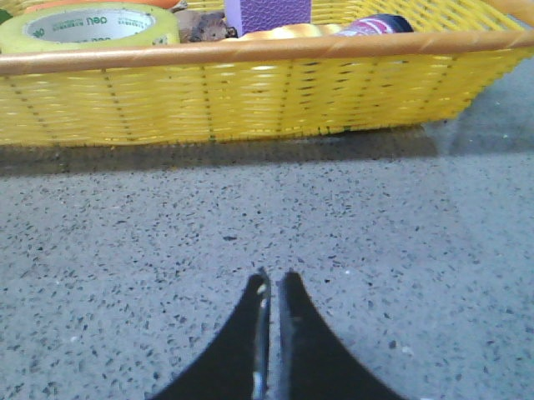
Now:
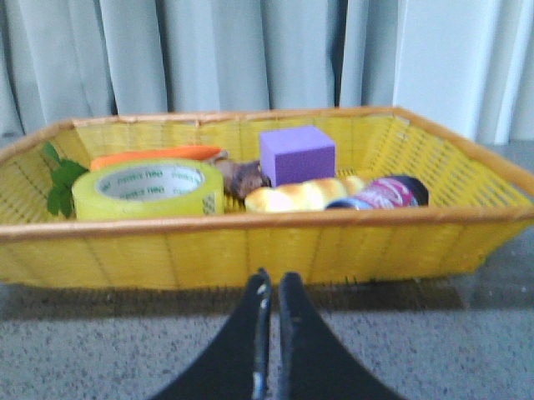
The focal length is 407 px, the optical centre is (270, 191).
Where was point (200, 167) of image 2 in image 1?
[151, 10]
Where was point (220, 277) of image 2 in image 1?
[179, 130]
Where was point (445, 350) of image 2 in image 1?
[419, 193]
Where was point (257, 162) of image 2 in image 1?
[221, 13]
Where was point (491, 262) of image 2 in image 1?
[473, 112]
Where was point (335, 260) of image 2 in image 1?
[307, 105]
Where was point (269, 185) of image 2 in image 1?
[235, 36]
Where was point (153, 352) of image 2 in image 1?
[107, 205]
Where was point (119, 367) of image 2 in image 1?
[68, 220]
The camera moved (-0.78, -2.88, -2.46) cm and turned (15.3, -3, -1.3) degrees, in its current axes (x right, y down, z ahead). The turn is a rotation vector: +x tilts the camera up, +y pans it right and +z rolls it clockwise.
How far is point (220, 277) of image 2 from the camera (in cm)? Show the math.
In image 1: (179, 130)
Lens distortion: small
Without the rotation = (179, 130) rotated by (-15.3, 3, 1.3) degrees = (202, 238)
Parallax in y = 238 - 277 = -39 px
Pixels from centre = 238 - 191 = 47 px
Depth = (focal length × move down - pixels from centre × move ahead) / parallax = (407 × (-2.88) - 47 × (-2.46)) / (-39) = (-1172.16 - (-115.62)) / (-39) = -1056.54 / (-39) = 27.1 cm
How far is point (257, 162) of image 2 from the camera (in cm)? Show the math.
In image 1: (221, 13)
Lens distortion: small
Without the rotation = (221, 13) rotated by (-15.3, 3, 1.3) degrees = (248, 131)
Parallax in y = 131 - 162 = -31 px
Pixels from centre = 131 - 191 = -60 px
Depth = (focal length × move down - pixels from centre × move ahead) / parallax = (407 × (-2.88) - (-60) × (-2.46)) / (-31) = (-1172.16 - 147.6) / (-31) = -1319.76 / (-31) = 42.6 cm
